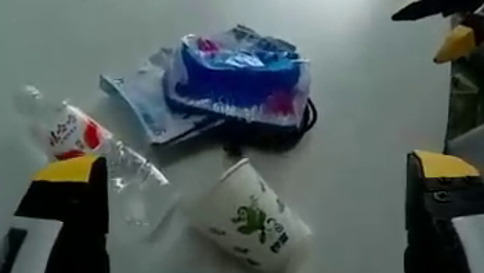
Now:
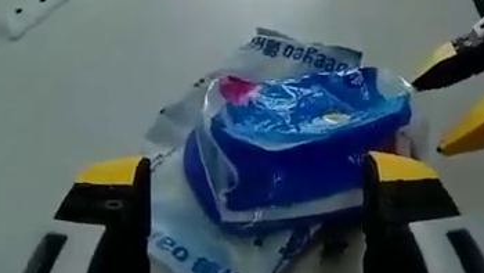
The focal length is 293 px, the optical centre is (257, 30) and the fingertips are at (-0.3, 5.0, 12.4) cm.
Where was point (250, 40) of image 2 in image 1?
[230, 29]
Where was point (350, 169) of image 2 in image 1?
[256, 96]
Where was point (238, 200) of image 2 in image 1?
[183, 91]
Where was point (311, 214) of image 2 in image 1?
[221, 112]
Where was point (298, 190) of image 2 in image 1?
[218, 97]
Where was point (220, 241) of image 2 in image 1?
[165, 111]
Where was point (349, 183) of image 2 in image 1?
[251, 103]
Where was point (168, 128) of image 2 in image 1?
[163, 58]
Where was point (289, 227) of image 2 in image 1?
[205, 114]
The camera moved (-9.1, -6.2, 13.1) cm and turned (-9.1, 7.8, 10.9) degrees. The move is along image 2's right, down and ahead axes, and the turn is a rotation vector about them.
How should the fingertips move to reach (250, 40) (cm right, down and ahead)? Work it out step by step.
Match in image 1: (230, 29)
Lens distortion: small
With the camera's turn undone = (230, 29) rotated by (9.1, -7.8, -10.9) degrees = (184, -9)
Parallax in x = 184 - 250 = -66 px
Pixels from centre = 184 - 257 = -73 px
Depth = (focal length · move right - pixels from centre · move ahead) / parallax = (293 · (-9.1) - (-73) · 13.1) / (-66) = (-2666.3 - (-956.3)) / (-66) = -1710 / (-66) = 25.9 cm
Right of the camera = (x - centre x) · depth / focal length = (250 - 257) · 25.9 / 293 = -0.6 cm
Down from the camera = (y - centre y) · depth / focal length = (40 - 30) · 25.9 / 293 = 0.9 cm
From the fingertips = (right, down, depth) - fingertips = (-0.6, 0.9, 25.9) - (-0.3, 5.0, 12.4) = (-0.3, -4.1, 13.5) cm
Is that point where the fingertips would close? no
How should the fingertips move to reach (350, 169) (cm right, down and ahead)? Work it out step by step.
Match in image 1: (256, 96)
Lens distortion: too large to triangulate
Depth ≈ 15.7 cm
Right of the camera ≈ 5.7 cm
Down from the camera ≈ 8.5 cm
From the fingertips = (right, down, depth) - fingertips = (5.7, 8.5, 15.7) - (-0.3, 5.0, 12.4) = (6.0, 3.5, 3.3) cm
Is that point where the fingertips would close? no
